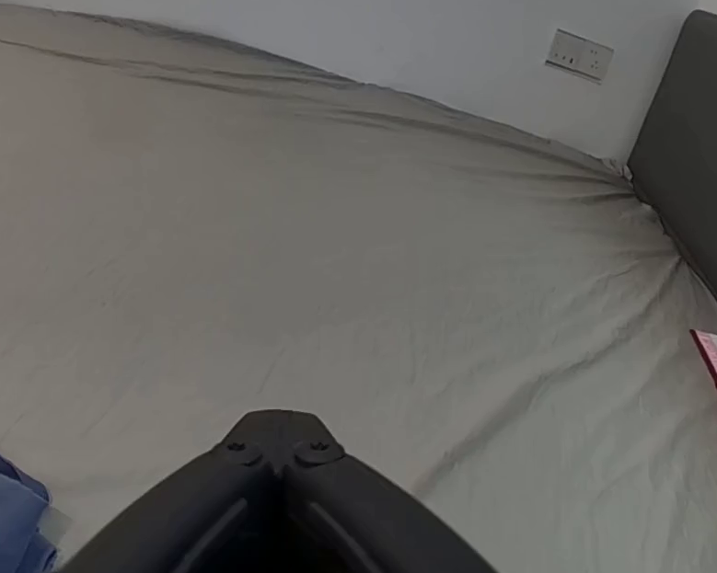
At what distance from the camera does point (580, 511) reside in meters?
0.48

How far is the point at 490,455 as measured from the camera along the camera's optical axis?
512mm

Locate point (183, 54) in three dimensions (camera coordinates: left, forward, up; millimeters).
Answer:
(426, 1143, 566)

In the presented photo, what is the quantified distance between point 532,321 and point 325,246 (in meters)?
0.30

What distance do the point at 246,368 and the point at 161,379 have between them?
0.280 ft

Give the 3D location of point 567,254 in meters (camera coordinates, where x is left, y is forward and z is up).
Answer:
(-0.370, 0.884, 0.047)

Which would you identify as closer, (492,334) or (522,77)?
(492,334)

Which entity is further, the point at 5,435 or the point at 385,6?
the point at 385,6

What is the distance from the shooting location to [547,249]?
872 millimetres

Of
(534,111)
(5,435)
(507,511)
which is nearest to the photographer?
(5,435)

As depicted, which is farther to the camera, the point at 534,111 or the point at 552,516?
the point at 534,111

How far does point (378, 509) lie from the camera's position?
8.1cm

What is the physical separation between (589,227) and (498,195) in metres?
0.21

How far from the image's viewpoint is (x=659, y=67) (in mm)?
1221

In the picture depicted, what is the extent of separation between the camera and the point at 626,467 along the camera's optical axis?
0.54 m

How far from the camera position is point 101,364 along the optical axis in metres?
0.46

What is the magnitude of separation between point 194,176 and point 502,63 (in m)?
0.92

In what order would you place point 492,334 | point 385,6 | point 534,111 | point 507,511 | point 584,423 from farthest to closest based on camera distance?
point 534,111 > point 385,6 > point 492,334 > point 584,423 > point 507,511

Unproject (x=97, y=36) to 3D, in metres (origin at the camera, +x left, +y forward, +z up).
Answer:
(0.664, 1.107, 0.629)

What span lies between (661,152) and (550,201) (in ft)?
1.43

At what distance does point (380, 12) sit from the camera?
3.958 feet

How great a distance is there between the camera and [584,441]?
55.6cm

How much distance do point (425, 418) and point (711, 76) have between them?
3.543 ft
